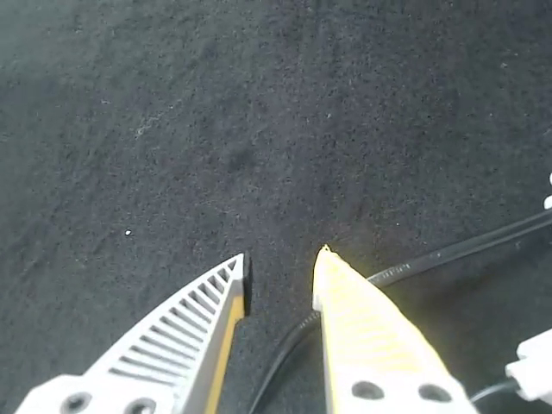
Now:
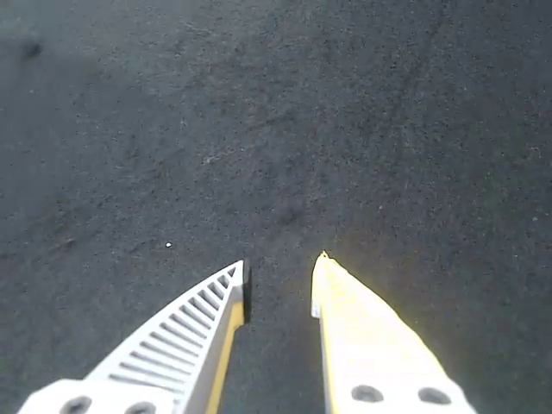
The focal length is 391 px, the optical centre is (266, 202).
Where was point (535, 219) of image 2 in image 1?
[505, 66]
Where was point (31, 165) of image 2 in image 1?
out of view
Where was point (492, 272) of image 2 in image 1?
[469, 143]
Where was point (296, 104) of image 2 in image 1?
[212, 36]
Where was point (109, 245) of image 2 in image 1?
[73, 252]
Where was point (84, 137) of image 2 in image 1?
[17, 153]
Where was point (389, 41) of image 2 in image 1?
out of view
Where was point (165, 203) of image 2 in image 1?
[112, 192]
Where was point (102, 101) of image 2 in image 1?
[21, 110]
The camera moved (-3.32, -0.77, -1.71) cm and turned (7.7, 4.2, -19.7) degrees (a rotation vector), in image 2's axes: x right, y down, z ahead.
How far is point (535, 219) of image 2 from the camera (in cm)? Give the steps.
Same point in image 1: (505, 66)
Lens distortion: small
With the camera's turn undone = (505, 66) rotated by (-7.7, -4.2, 19.7) degrees = (484, 203)
Parallax in x = 484 - 535 = -51 px
Pixels from centre = 484 - 266 = 218 px
Depth = (focal length * move right - pixels from centre * move ahead) / parallax = (391 * (-3.32) - 218 * (-1.71)) / (-51) = (-1298.12 - (-372.78)) / (-51) = -925.34 / (-51) = 18.1 cm
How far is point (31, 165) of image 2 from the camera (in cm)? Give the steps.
Same point in image 1: out of view, so can't triangulate
Estimated depth ≈ 21.3 cm
